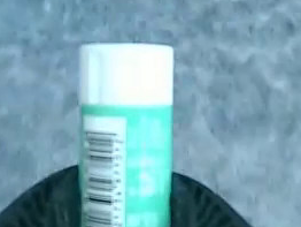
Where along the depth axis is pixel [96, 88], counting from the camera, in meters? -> 0.115 meters
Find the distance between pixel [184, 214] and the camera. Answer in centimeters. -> 11.7 centimeters
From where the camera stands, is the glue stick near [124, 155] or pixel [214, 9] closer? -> the glue stick near [124, 155]
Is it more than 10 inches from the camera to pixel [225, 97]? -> no
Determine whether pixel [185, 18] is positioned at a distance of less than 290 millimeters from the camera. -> yes
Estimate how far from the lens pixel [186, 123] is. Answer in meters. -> 0.172 meters
